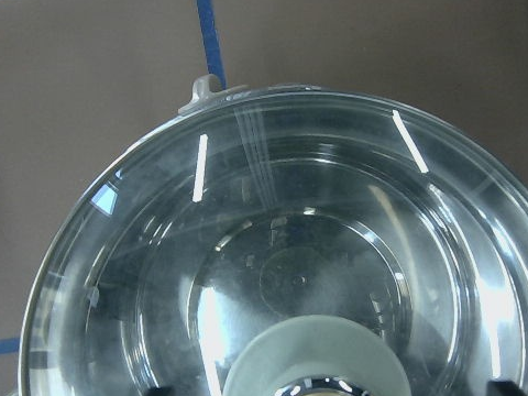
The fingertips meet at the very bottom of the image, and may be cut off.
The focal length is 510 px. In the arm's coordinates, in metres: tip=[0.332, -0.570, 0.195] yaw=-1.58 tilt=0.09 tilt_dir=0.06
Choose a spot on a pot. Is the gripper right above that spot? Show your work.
Pot: at (309, 260)
Spot straight below the gripper: (327, 393)
Gap right in the picture ≈ -0.001 m
Gap up in the picture ≈ 0.028 m
Picture right, in the arm's axes = (cos(yaw), sin(yaw)) = (cos(-1.58), sin(-1.58)) = (-0.009, -1.000)
Picture up, in the arm's axes = (-sin(yaw), cos(yaw)) = (1.000, -0.009)
Move = gap right × picture right + gap up × picture up = -0.001 × (-0.009, -1.000) + 0.028 × (1.000, -0.009) = (0.028, 0.001) m
New position = tip + move = (0.332, -0.570) + (0.028, 0.001) = (0.360, -0.569) m
Length of the move = √(0.028² + 0.001²) = 0.028 m
Lined up (within 0.02 m)? 0.028 ≥ 0.02, so no
